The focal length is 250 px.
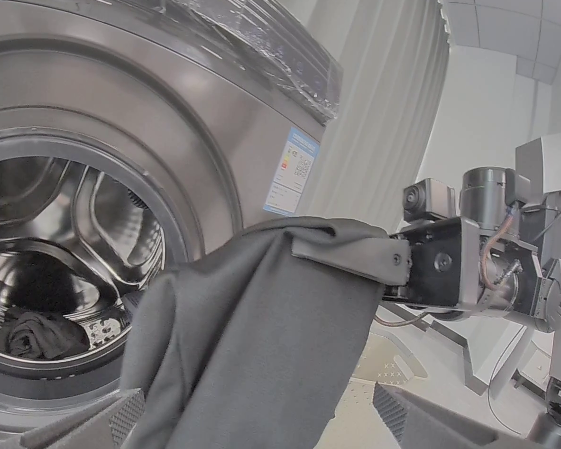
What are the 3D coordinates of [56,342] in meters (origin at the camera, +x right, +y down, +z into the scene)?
(-0.328, 0.162, 0.244)

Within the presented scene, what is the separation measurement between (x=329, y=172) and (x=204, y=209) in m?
0.984

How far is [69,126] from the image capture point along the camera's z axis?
0.486ft

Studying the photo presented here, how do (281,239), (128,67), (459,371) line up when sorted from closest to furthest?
(281,239)
(128,67)
(459,371)

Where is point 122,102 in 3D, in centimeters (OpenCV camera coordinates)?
(-12.5, -10.6, 17.1)

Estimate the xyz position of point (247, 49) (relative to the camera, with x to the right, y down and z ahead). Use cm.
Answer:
(-2.7, -17.0, 21.3)

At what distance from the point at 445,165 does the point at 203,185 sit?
2504 millimetres

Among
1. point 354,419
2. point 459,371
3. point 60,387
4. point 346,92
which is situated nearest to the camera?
point 60,387

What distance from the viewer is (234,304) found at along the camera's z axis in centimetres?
12.5

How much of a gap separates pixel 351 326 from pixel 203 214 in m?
0.193

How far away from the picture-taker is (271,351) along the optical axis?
0.116 meters

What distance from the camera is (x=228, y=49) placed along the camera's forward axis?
206 millimetres

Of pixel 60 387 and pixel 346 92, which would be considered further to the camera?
pixel 346 92

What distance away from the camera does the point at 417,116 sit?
175.0cm

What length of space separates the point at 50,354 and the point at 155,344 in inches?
12.04

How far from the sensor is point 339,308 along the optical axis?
13.2 centimetres

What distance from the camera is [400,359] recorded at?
2.155 ft

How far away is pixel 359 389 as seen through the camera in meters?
0.486

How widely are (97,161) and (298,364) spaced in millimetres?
208

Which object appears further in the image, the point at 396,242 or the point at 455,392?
the point at 455,392

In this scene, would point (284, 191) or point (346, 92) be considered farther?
point (346, 92)

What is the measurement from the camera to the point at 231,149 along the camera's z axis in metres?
0.250

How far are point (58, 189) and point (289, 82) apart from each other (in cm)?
40.8
